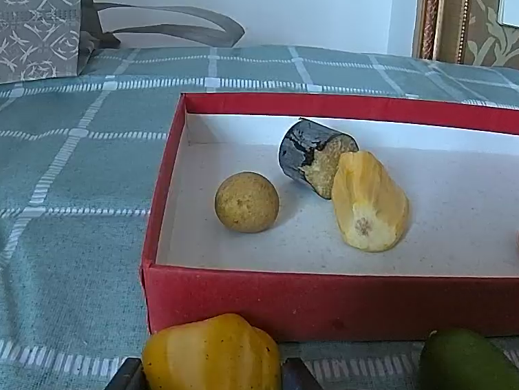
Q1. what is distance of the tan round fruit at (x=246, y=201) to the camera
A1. Approximately 22.9 centimetres.

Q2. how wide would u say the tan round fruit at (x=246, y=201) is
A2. Just about 2.9 centimetres.

